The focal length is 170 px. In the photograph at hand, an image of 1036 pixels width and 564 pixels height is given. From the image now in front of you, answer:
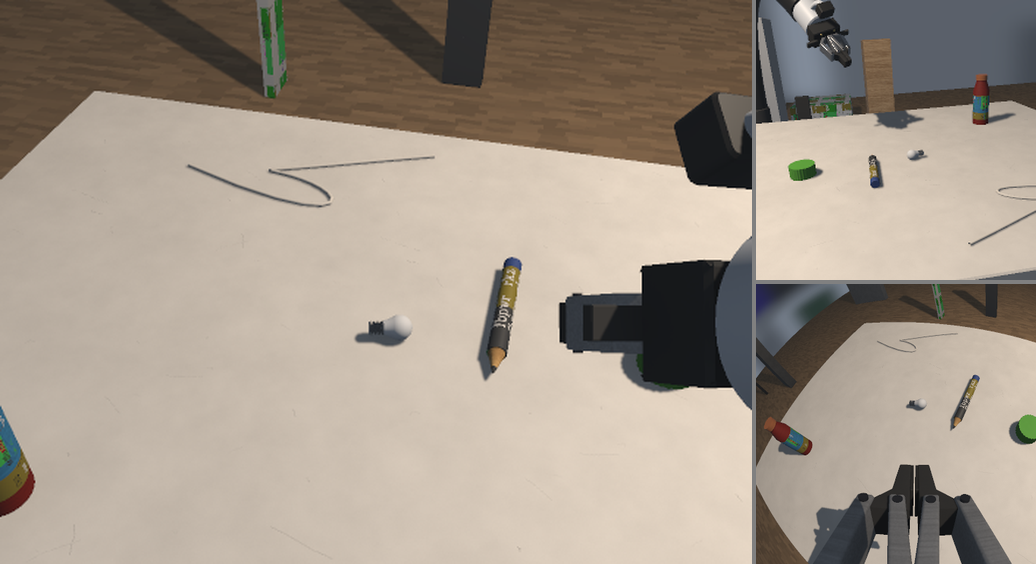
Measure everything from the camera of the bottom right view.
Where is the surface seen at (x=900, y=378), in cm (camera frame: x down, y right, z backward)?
(-11.3, 1.1, -42.2)

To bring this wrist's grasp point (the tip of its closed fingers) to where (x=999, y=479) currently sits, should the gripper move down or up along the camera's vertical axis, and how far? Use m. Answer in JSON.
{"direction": "down", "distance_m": 0.059}

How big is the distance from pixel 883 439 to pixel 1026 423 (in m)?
0.28

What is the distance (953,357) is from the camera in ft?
1.33

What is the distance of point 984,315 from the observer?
155.3 centimetres

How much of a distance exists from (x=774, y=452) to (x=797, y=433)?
0.628ft

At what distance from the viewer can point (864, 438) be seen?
1.212 ft

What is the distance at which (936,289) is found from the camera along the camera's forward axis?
1405mm

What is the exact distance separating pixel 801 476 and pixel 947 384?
413 millimetres

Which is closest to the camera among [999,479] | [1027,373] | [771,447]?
[999,479]

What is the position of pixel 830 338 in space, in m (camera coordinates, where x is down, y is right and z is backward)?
(-1.334, -1.055, -2.391)

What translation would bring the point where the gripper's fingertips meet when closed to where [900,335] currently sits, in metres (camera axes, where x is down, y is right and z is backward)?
(-0.328, -0.001, -0.424)

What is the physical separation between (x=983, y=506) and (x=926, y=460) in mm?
129

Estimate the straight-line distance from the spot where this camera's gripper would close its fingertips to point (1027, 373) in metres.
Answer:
0.39

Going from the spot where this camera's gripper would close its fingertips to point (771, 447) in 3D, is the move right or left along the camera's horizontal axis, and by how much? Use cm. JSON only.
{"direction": "left", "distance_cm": 43.0}

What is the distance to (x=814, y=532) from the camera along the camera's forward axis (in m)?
0.30

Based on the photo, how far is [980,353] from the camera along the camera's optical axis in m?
0.38

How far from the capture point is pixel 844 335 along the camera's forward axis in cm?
225.4

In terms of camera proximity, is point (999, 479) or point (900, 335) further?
point (900, 335)

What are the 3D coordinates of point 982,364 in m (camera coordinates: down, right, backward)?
(-0.144, 0.205, -0.365)

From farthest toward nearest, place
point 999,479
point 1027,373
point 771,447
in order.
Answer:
point 771,447, point 1027,373, point 999,479

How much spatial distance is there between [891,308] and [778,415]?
2.21 meters

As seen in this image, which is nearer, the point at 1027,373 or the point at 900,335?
the point at 1027,373

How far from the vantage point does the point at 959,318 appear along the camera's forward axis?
1.64 meters

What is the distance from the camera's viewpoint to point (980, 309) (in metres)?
1.65

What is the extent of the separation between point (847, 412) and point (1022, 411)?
1.304 feet
